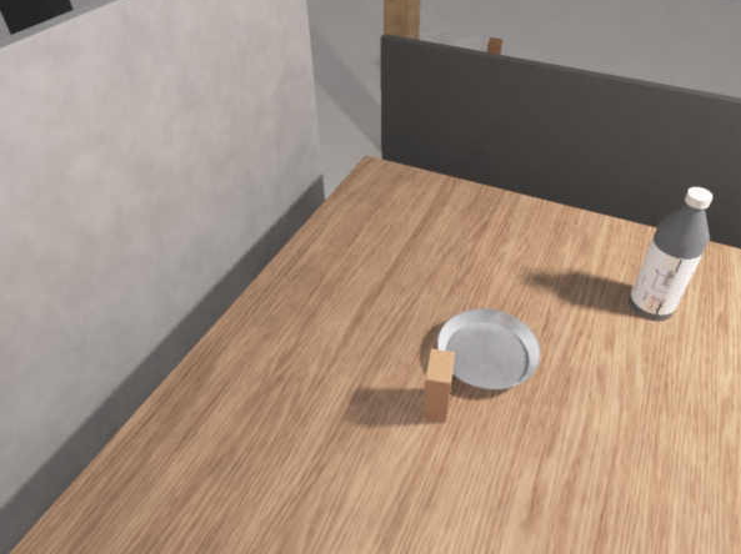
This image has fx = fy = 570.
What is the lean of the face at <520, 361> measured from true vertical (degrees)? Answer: 90°
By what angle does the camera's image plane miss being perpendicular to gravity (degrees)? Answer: 46°
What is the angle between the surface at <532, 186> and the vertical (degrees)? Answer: 0°
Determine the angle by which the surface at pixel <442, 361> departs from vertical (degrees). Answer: 90°
